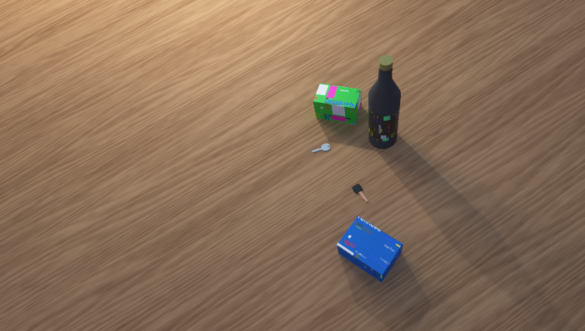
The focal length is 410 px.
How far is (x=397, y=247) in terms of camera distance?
92.2cm

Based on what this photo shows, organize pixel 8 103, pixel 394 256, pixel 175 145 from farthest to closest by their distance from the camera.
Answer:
1. pixel 8 103
2. pixel 175 145
3. pixel 394 256

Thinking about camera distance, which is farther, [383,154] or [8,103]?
[8,103]

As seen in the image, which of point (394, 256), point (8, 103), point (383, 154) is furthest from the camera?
point (8, 103)

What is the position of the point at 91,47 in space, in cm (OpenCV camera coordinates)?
(-74.6, -43.7, 153.8)

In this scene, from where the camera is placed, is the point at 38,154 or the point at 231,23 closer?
the point at 38,154

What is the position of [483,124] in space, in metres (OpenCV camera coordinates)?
(0.513, -0.110, 1.111)

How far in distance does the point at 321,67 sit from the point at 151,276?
30.78 inches

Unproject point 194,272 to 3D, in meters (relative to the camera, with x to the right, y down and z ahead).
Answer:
(-0.247, 0.267, 1.040)

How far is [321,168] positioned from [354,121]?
0.548ft

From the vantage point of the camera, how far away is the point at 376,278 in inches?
37.51

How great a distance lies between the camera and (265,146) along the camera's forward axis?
119.2cm

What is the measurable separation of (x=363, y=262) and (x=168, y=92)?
33.51 inches

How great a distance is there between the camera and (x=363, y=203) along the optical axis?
3.465 ft

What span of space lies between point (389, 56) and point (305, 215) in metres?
0.439

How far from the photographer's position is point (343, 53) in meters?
1.319

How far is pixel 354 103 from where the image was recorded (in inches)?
44.11

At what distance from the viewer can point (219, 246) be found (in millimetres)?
1063

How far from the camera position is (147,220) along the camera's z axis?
3.727ft

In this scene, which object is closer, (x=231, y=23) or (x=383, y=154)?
(x=383, y=154)

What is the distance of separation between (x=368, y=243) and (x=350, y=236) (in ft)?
0.147

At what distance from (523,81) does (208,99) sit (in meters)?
0.925

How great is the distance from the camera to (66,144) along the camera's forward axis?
1322 millimetres
